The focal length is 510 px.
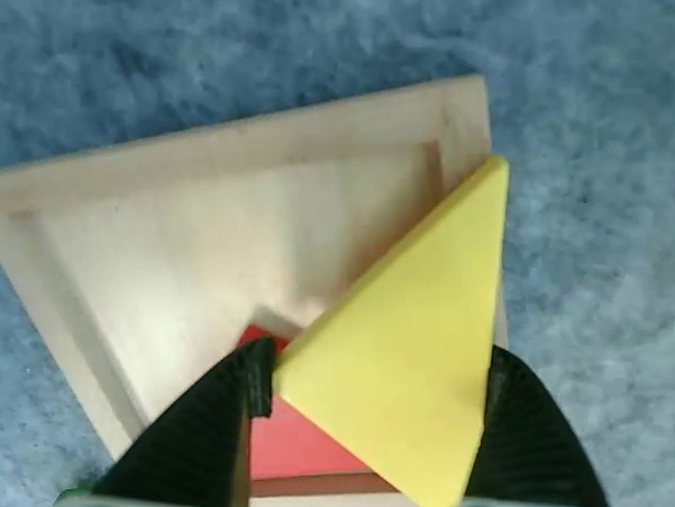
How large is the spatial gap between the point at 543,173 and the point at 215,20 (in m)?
0.074

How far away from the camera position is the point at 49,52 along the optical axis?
0.364ft

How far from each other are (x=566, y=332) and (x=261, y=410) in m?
0.076

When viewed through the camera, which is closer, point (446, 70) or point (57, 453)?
point (446, 70)

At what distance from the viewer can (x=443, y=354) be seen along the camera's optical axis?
107 millimetres

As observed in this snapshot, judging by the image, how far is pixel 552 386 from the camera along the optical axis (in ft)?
0.432

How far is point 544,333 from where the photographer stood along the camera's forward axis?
12.4 cm

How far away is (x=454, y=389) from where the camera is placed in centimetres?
11.0

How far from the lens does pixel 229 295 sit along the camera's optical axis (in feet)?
0.431

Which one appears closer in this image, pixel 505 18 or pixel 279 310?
pixel 505 18

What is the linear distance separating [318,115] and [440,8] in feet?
0.098

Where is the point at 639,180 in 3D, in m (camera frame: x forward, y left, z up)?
(0.104, -0.063, 0.015)

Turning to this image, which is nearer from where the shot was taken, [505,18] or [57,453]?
[505,18]

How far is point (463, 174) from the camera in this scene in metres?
0.101

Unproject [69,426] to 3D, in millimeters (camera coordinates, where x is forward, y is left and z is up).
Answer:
(169, 88, -57)

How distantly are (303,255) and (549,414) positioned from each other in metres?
0.063

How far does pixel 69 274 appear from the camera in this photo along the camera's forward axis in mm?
136

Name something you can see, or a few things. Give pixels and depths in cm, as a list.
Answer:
- yellow triangle (419, 292): 10.3 cm
- square wooden tray (166, 247): 12.8 cm
